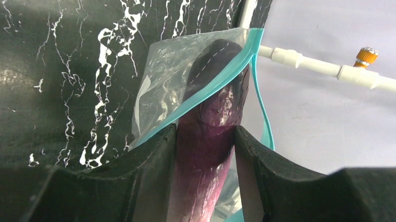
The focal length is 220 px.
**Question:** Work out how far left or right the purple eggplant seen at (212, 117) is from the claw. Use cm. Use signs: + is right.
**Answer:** 0.5

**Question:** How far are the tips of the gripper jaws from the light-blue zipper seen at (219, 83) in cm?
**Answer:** 3.6

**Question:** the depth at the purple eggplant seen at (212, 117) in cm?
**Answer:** 13.3

